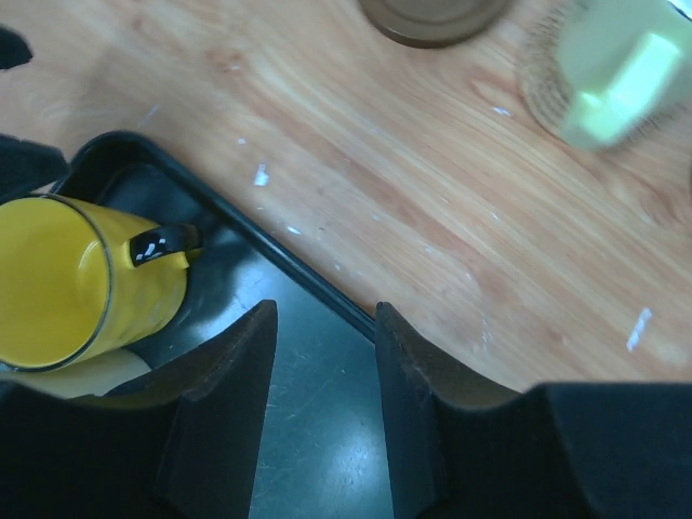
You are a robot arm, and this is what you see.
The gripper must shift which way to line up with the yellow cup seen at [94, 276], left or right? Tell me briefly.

Left, no doubt.

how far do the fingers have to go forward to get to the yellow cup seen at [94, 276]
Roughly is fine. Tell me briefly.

0.09 m forward.

